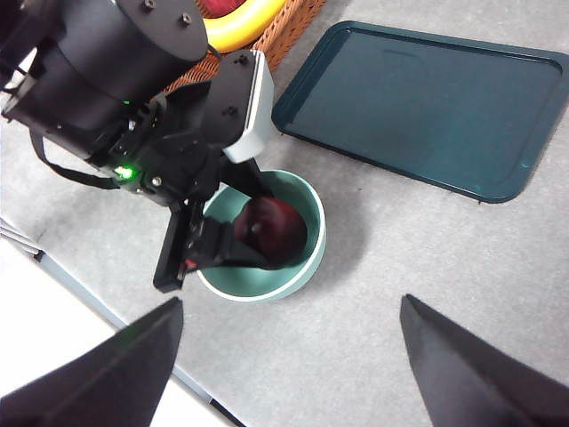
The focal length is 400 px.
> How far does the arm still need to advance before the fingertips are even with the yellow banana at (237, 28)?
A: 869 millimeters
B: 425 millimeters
B
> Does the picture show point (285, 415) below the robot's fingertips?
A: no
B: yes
B
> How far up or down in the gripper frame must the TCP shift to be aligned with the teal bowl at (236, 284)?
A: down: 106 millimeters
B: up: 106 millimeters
A
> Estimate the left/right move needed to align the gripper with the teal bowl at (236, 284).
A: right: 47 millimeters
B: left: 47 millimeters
B
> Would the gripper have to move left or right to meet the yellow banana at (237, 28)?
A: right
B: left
B
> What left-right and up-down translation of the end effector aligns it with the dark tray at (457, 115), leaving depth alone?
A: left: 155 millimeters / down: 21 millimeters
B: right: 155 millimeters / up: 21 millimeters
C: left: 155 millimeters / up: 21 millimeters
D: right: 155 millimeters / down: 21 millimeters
B
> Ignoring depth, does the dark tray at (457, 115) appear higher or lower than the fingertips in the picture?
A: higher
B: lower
A
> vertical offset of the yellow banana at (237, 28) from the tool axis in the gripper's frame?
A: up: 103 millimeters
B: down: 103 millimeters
A
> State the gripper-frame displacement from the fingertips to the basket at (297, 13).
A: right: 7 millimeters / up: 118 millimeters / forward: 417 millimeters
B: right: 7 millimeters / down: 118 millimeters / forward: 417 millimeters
A
